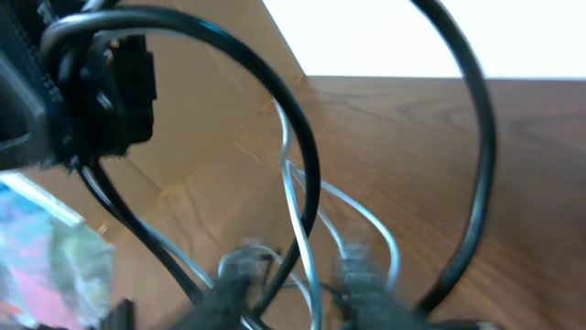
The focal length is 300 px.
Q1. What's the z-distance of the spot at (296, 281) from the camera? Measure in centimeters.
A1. approximately 6.9cm

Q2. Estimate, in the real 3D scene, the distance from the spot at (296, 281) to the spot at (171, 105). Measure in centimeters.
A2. approximately 89.2cm

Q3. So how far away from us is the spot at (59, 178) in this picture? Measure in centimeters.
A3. approximately 79.5cm

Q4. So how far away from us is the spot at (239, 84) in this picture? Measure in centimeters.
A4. approximately 93.5cm

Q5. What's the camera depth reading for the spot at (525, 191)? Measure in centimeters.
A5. approximately 33.0cm

